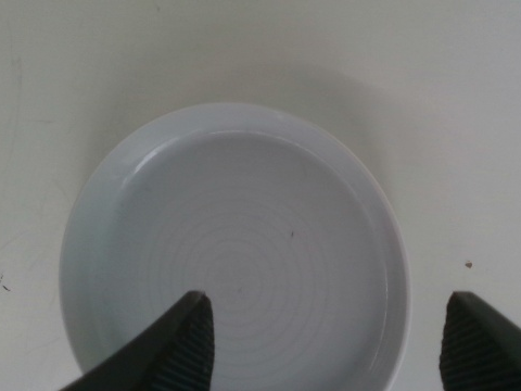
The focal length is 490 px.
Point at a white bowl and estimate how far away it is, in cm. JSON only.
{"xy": [232, 207], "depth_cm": 25.4}
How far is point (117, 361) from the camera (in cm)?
8.2
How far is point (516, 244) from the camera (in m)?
0.236
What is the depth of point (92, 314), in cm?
24.8
